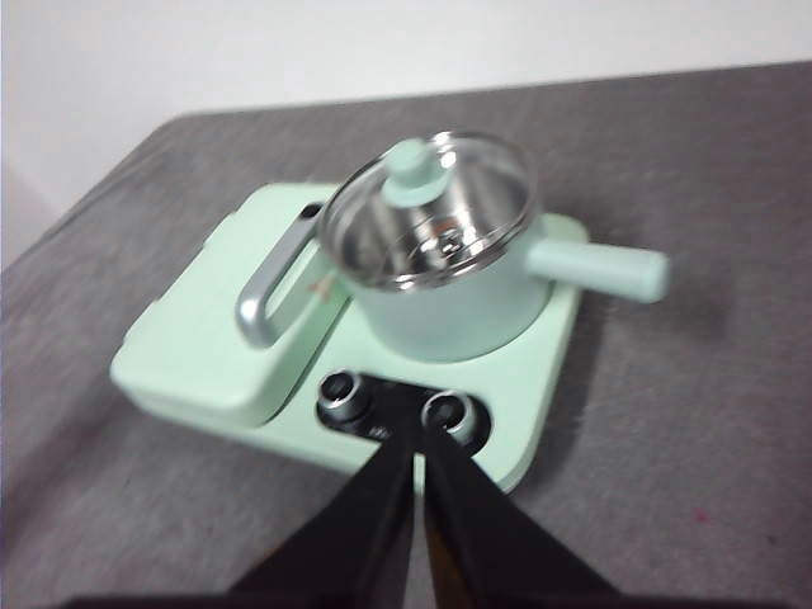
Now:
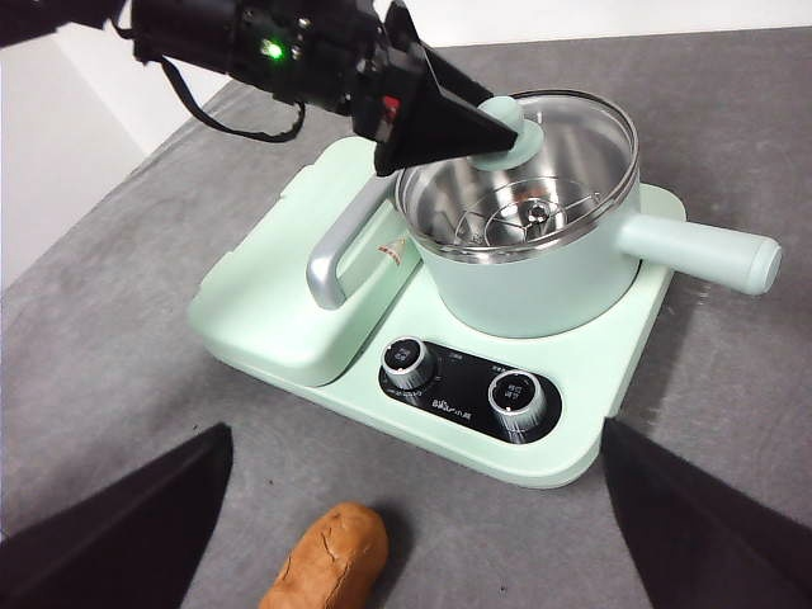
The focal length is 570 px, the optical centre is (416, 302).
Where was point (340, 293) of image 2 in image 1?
[271, 333]
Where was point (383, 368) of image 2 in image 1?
[319, 402]
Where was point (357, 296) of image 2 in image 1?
[288, 334]
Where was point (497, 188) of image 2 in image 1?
[416, 225]
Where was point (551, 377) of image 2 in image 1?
[479, 395]
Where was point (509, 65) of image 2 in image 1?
[421, 113]
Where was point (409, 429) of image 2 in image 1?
[348, 459]
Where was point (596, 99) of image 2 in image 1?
[498, 139]
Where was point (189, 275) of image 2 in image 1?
[112, 331]
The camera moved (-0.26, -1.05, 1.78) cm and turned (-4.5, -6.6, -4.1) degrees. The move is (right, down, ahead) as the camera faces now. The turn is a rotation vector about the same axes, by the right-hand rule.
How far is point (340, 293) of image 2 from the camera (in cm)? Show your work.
In image 1: (271, 333)
Lens distortion: small
Corrected for the turn = (271, 333) rotated by (4.5, 6.6, 4.1) degrees = (339, 280)
Shift in y = 280 − 293 = -13 px
Pixels from centre = 280 − 302 = -22 px
Depth = (focal length × move down − pixels from centre × move ahead) ÷ shift = (570 × (-1.05) − (-22) × 1.78) ÷ (-13) = (-598.5 − (-39.16)) ÷ (-13) = -559.34 ÷ (-13) = 43.0 cm
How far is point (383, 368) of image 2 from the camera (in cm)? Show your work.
In image 1: (319, 402)
Lens distortion: small
Corrected for the turn = (319, 402) rotated by (4.5, 6.6, 4.1) degrees = (381, 351)
Shift in y = 351 − 368 = -17 px
Pixels from centre = 351 − 302 = 49 px
Depth = (focal length × move down − pixels from centre × move ahead) ÷ shift = (570 × (-1.05) − 49 × 1.78) ÷ (-17) = (-598.5 − 87.22) ÷ (-17) = -685.72 ÷ (-17) = 40.3 cm
